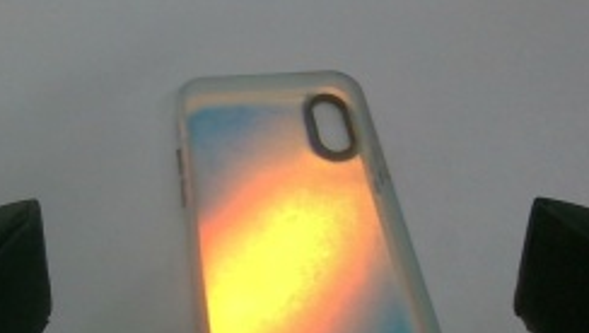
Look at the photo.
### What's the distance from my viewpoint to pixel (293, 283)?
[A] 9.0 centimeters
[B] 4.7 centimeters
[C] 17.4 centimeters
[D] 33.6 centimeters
C

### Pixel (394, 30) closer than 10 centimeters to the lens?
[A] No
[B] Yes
A

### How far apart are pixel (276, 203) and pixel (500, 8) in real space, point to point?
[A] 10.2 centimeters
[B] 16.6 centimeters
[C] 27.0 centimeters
B

